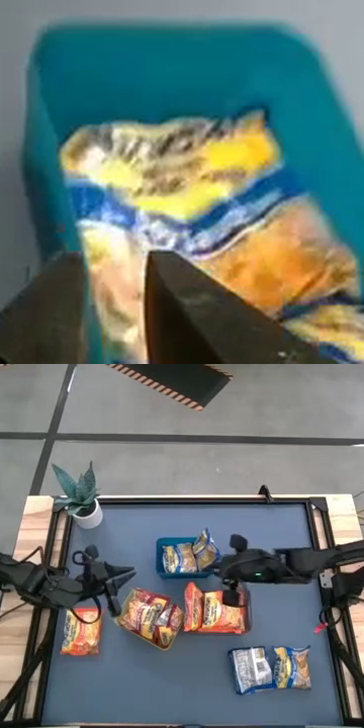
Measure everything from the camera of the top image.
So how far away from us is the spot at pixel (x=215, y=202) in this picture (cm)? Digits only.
30.5
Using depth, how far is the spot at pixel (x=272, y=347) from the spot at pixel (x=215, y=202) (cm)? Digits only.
22.9
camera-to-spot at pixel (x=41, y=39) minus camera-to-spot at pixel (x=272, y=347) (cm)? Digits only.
20.7
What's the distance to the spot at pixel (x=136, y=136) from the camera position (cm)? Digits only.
31.8
